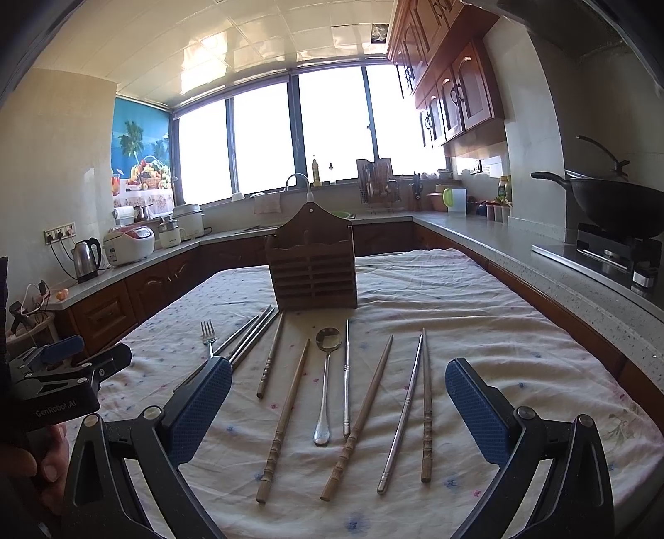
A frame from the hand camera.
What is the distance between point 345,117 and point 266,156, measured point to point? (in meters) 0.79 m
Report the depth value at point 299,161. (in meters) 2.02 m
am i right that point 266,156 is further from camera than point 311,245 yes
